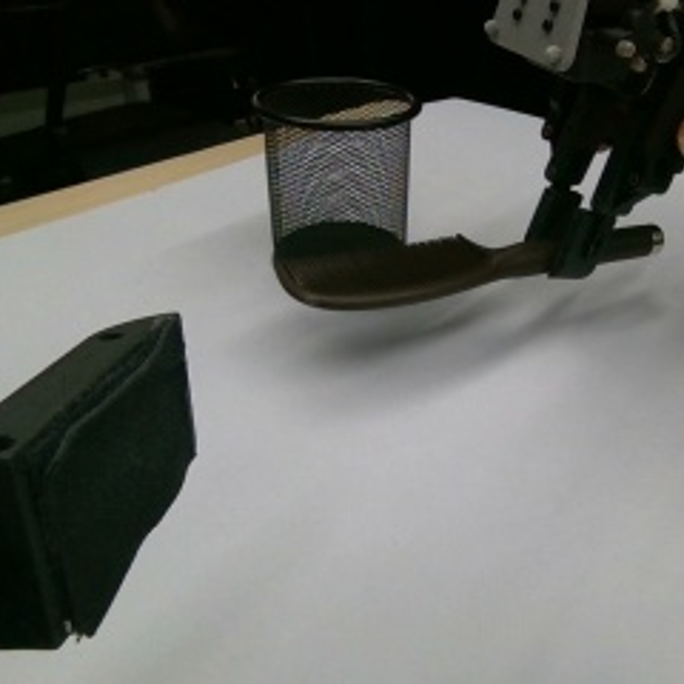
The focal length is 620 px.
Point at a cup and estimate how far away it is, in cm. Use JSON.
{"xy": [334, 212], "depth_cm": 32.9}
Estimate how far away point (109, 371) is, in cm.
7.6
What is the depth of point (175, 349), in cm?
9.0
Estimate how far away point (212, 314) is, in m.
0.335
